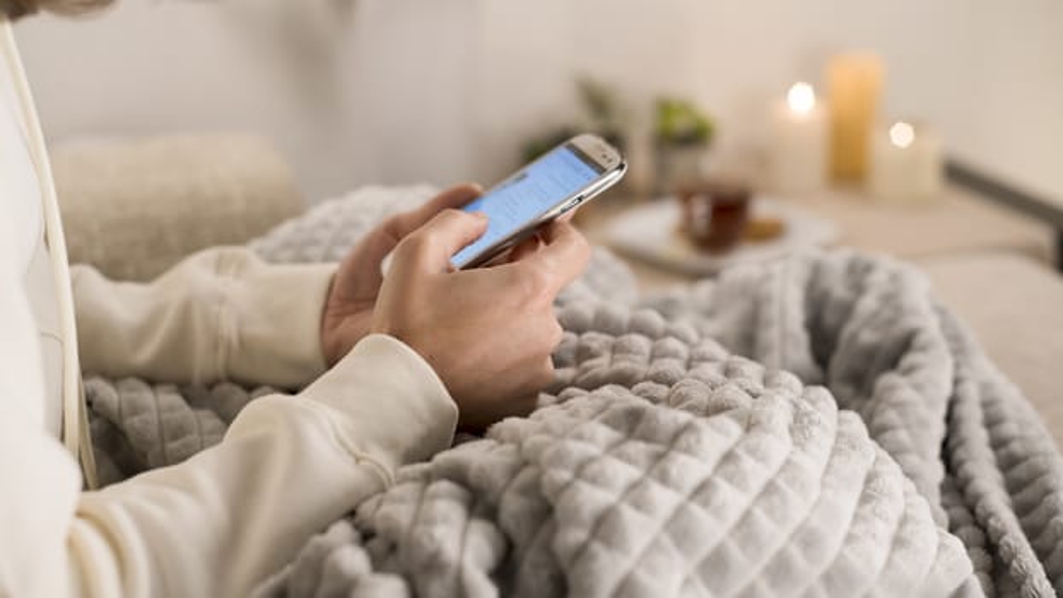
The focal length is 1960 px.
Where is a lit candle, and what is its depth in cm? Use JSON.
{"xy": [853, 111], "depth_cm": 222.9}
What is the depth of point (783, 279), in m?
1.522
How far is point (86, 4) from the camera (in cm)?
121.7
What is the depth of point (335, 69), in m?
2.137
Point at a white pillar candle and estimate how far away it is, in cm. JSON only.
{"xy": [798, 142], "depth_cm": 218.4}
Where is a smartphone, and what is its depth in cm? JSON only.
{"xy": [540, 195], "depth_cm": 136.7}
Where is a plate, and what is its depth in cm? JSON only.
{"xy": [686, 258], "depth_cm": 195.3}
